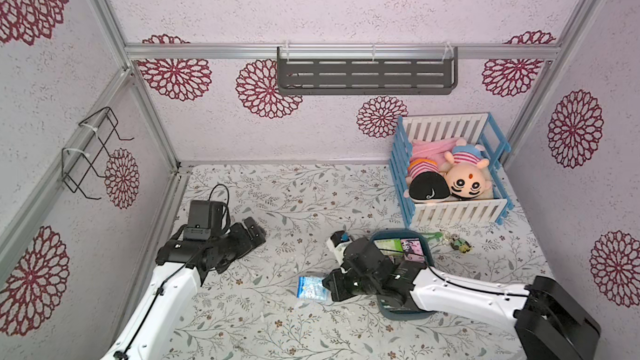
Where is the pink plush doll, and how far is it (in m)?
(426, 184), 1.030 m
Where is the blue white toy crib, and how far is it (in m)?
(410, 127), 1.098 m
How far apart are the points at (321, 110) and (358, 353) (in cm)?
72.7
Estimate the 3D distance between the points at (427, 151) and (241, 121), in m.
0.624
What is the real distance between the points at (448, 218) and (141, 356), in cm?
87.7
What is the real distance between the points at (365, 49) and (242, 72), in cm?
36.3
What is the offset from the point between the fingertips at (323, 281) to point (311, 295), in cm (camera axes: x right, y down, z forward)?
-2.8, 3.5, -0.6
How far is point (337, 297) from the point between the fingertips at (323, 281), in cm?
11.4
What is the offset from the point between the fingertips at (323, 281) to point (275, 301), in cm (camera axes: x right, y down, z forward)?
-12.7, 7.3, 7.4
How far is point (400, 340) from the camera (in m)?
0.857
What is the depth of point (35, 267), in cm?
68.3
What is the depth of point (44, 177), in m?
0.696
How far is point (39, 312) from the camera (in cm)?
69.1
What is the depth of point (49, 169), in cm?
70.7
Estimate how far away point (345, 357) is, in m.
0.829
